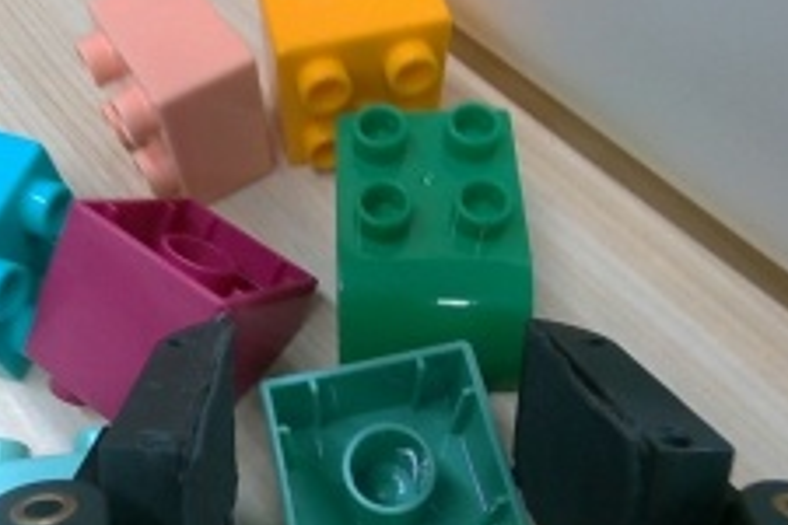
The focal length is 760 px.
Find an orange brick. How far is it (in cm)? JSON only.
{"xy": [358, 50], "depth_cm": 13.2}
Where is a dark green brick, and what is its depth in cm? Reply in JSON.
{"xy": [436, 236], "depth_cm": 12.5}
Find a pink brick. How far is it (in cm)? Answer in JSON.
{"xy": [176, 75], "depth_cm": 12.8}
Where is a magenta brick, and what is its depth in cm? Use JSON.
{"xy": [159, 295], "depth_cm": 11.3}
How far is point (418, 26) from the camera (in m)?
0.131
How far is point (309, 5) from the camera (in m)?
0.134
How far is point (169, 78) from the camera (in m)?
0.128
